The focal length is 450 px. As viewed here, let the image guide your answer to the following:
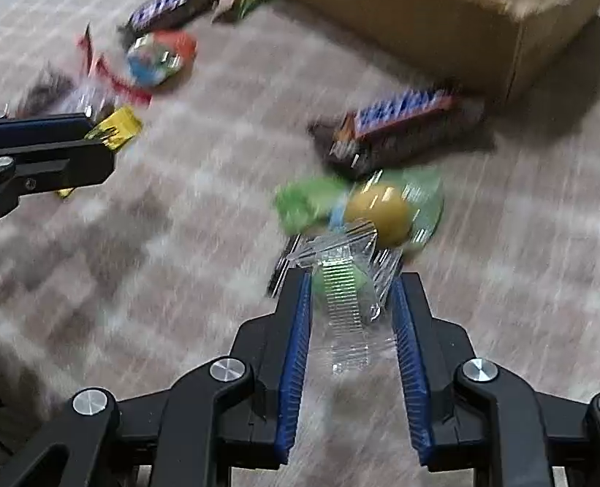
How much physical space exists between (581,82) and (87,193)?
0.288m

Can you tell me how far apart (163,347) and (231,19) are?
0.229m

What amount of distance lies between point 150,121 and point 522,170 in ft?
0.671

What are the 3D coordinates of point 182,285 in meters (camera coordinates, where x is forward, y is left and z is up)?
(0.191, 0.051, -0.019)

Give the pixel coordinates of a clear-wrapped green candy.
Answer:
(341, 286)

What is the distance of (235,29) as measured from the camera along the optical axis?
11.11 inches

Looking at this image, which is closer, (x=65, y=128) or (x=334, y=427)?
(x=334, y=427)

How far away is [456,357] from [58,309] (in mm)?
183

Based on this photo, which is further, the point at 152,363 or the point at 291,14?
the point at 291,14

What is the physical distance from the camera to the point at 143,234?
20.8 centimetres

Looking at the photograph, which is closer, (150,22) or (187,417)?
(187,417)

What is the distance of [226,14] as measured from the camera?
0.292m

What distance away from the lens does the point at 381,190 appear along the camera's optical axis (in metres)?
0.176

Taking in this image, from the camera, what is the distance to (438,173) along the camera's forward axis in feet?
0.654

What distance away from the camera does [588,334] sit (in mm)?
149

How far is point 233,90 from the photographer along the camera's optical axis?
0.250 metres

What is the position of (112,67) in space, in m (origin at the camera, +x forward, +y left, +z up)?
(0.284, 0.136, 0.119)

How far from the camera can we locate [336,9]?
0.835ft
